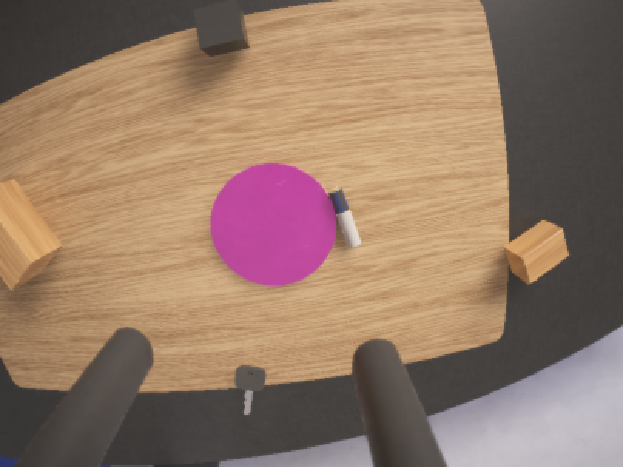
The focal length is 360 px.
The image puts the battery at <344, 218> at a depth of 259mm.
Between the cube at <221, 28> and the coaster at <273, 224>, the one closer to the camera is the cube.
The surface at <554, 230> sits 252mm from the camera.
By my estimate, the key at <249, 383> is 304mm from the camera.
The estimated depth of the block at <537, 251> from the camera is 251mm.
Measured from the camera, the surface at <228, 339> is 295mm away.
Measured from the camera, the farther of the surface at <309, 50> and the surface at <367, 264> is the surface at <367, 264>.
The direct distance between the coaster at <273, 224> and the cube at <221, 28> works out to 143mm.
